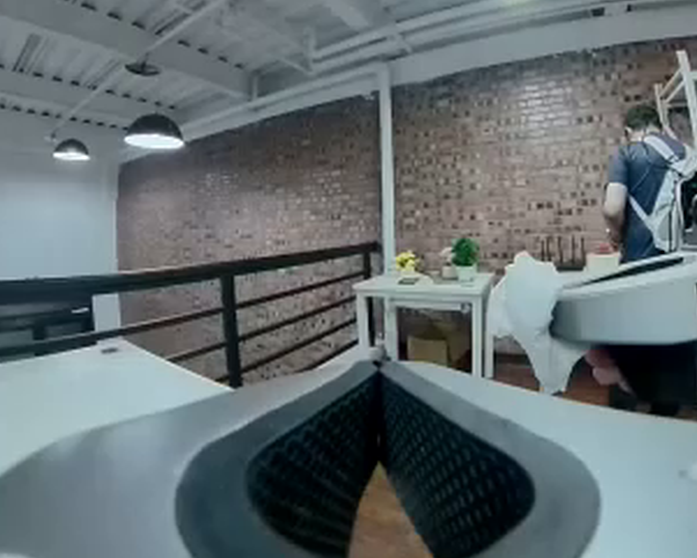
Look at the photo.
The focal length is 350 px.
How far is pixel (290,362) from pixel (255,156)? I need it in metres. Just the number. -> 2.28
Give me the depth of pixel (267,128). I need it in metres. Just the number. -> 3.60
For this image, determine the depth of pixel (211,202). I need it in metres. Just the number. -> 4.25
Along the viewing direction, how far away is pixel (255,156)? I need it in metres. Just the number. -> 3.74
Of pixel (290,362) and pixel (130,329), which sits deeper in the scene? -> pixel (290,362)
Any idea how far pixel (211,202) is from pixel (225,186)? I need it in metres. Just the number. -> 0.34
Next, the distance between pixel (292,232) and pixel (130,329). I need it in metres. Just the number. -> 2.30
